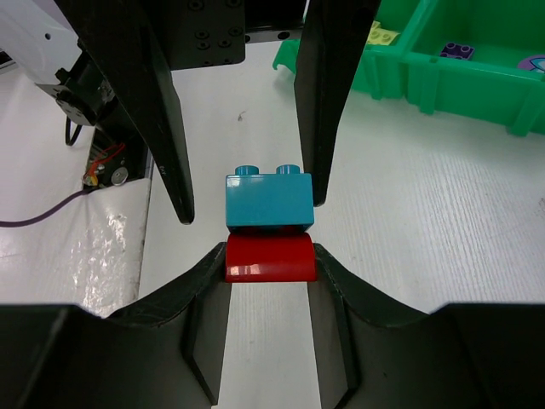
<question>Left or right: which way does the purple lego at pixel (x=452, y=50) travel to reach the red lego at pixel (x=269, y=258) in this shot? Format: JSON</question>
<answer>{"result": "left"}</answer>
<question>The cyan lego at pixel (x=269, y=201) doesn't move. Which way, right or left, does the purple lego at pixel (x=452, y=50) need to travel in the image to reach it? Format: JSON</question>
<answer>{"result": "left"}</answer>
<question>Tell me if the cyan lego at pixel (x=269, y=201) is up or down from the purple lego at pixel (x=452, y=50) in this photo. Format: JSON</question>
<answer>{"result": "down"}</answer>
